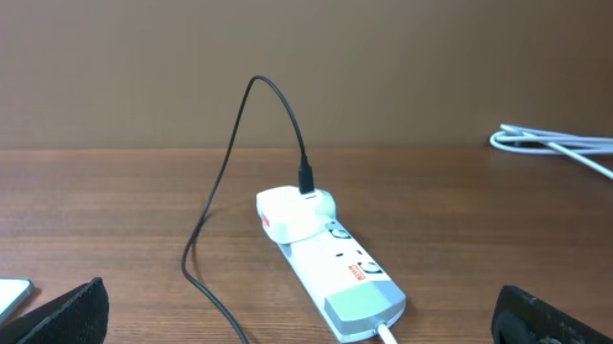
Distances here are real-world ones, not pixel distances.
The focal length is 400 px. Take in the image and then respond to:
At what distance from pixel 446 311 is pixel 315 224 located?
0.445 feet

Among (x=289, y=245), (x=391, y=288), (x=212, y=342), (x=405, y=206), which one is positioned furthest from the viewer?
(x=405, y=206)

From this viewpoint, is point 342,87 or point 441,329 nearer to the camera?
point 441,329

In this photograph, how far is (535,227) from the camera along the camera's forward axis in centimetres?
45.4

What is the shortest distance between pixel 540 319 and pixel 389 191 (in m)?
0.448

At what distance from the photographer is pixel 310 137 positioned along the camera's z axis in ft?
2.133

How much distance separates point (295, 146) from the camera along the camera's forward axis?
655 mm

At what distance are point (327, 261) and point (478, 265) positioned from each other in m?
0.153

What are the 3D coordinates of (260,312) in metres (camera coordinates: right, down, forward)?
(-0.039, 0.117, 0.339)

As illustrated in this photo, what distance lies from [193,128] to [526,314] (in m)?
0.606

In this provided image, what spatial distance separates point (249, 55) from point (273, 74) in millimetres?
45

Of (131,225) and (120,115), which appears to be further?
(120,115)

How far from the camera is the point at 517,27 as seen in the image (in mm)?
579

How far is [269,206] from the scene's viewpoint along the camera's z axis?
387mm

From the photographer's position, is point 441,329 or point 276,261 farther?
point 276,261

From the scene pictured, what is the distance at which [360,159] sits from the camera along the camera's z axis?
60.7 centimetres

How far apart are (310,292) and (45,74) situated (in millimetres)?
527

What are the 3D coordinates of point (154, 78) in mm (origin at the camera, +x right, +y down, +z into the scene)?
(-231, -142, 598)

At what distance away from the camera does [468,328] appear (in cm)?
32.6

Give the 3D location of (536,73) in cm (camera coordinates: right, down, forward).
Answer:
(35.2, -15.1, 61.1)

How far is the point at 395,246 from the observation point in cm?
41.9

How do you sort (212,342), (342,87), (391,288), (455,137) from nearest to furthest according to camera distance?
(212,342) < (391,288) < (342,87) < (455,137)

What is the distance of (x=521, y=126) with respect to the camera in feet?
2.136
